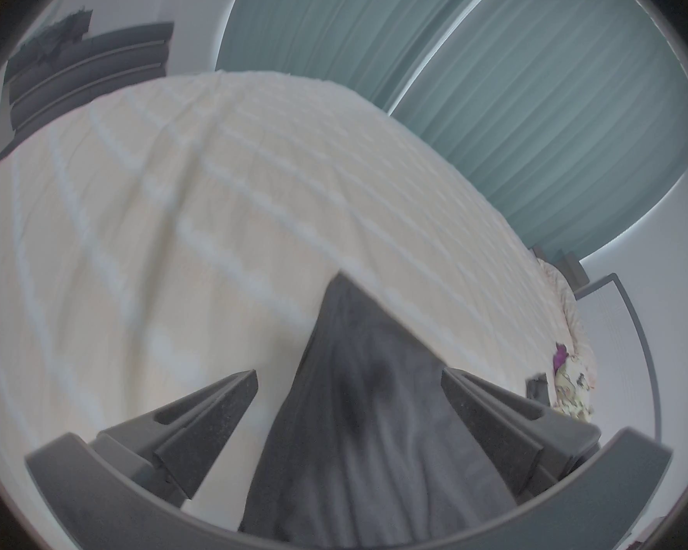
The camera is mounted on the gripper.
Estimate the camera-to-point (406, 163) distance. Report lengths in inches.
approximately 18.1 inches
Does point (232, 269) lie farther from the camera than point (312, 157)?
nope
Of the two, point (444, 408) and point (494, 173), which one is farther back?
point (494, 173)
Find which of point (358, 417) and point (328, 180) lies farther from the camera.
point (328, 180)
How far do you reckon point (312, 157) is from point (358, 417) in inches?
approximately 12.6 inches
